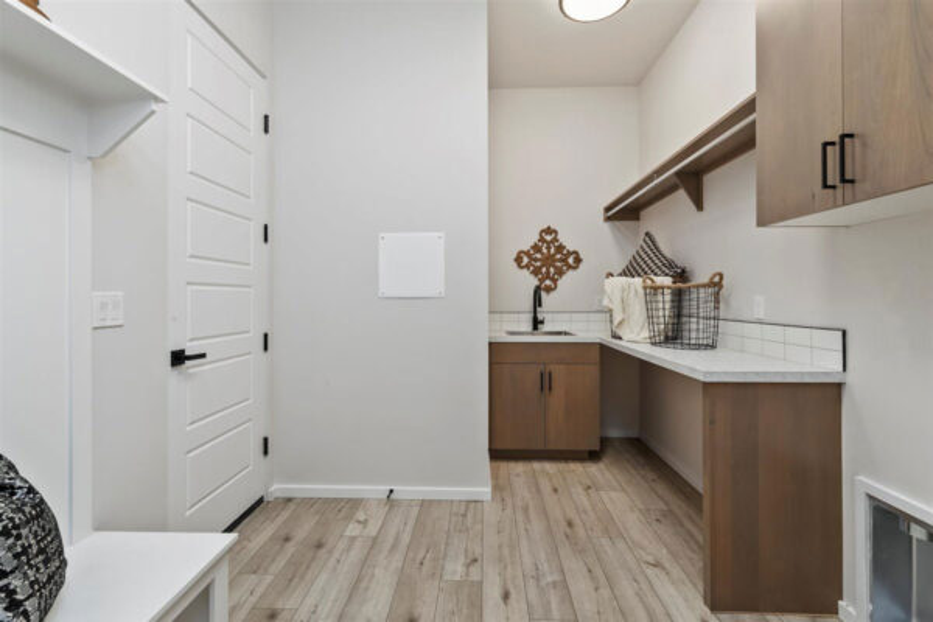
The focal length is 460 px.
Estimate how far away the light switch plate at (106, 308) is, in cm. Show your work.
Edge pixels: (108, 291), (108, 328)
Actual size ≈ 12.0 cm
Size in pixels = 328 - 291 = 37 px
Distance = focal length * actual size / size in pixels = 460 * 12.0 / 37 = 149.2 cm
